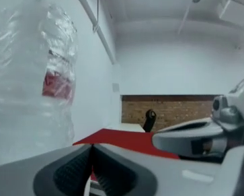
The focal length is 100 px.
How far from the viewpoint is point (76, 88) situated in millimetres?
745

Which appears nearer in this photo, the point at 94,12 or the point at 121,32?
the point at 94,12

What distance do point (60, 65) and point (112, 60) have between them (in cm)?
197.2

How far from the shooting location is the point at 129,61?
2307 millimetres

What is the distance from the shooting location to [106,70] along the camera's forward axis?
1671mm

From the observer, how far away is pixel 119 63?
232.0cm

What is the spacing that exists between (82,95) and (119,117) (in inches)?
58.54

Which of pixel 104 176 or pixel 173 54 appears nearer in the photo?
pixel 104 176

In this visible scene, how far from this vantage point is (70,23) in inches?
8.32

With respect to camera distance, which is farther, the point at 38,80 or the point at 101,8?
the point at 101,8

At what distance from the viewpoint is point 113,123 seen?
2128mm

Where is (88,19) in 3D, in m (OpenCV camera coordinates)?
(-0.320, -0.907, 0.947)

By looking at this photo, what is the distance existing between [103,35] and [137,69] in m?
1.170

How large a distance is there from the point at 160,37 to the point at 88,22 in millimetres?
1978

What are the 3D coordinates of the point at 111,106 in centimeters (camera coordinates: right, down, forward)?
(-20.8, 17.5, 202.8)

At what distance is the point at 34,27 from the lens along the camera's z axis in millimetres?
124

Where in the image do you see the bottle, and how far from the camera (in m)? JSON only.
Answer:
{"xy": [30, 83], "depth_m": 0.127}

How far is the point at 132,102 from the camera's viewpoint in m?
2.401
